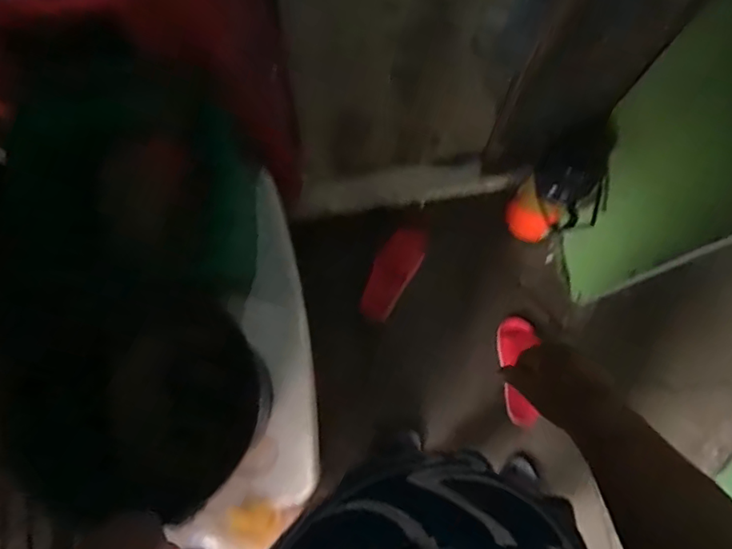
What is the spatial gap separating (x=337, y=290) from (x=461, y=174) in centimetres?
43.5

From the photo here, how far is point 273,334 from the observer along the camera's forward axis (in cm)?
98.8

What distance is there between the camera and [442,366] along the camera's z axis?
1409 millimetres

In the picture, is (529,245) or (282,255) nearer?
(282,255)

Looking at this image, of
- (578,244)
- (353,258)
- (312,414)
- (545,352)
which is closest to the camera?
(545,352)

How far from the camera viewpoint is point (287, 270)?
1.05 metres

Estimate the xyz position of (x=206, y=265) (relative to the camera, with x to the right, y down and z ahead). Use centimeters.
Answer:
(-26.5, -1.5, 96.2)

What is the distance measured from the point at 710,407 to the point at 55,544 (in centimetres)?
139.7

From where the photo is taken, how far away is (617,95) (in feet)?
3.37

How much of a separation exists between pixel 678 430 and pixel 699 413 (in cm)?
6.8

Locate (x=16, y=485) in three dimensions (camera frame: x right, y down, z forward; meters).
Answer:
(-0.475, 0.287, 0.801)

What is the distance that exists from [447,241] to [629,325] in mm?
576

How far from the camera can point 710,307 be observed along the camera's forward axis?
1474 millimetres

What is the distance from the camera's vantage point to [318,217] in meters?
1.50

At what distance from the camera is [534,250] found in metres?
1.41

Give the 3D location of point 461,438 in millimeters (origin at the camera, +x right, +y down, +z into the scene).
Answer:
(227, 391, 1352)

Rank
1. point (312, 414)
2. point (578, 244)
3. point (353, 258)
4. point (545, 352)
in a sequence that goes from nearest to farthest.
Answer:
point (545, 352) → point (312, 414) → point (578, 244) → point (353, 258)

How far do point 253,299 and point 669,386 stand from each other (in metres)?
1.09

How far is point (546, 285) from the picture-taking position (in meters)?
1.40

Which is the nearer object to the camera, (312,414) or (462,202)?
(312,414)

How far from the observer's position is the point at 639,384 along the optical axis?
148.2 cm

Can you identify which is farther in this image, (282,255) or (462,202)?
(462,202)

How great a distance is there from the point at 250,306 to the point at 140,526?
1.473 feet
